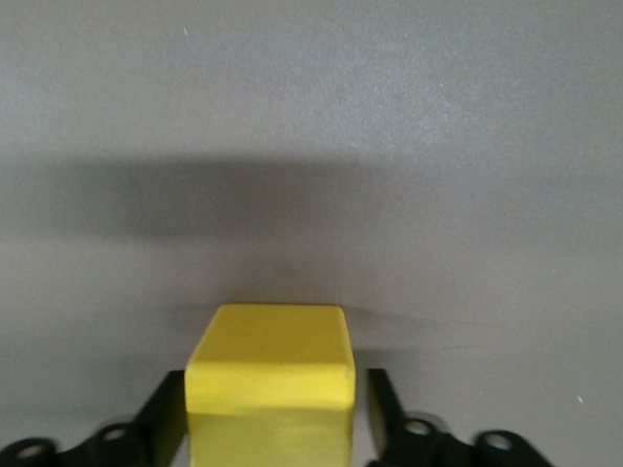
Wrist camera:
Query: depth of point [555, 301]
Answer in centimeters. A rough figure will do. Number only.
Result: 16
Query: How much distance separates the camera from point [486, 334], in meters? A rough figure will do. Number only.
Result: 0.16
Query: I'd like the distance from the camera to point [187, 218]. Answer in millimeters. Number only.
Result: 147
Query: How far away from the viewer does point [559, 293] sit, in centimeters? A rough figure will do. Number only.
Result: 15
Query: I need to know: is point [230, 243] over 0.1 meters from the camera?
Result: Yep
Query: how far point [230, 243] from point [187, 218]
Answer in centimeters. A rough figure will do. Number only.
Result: 2
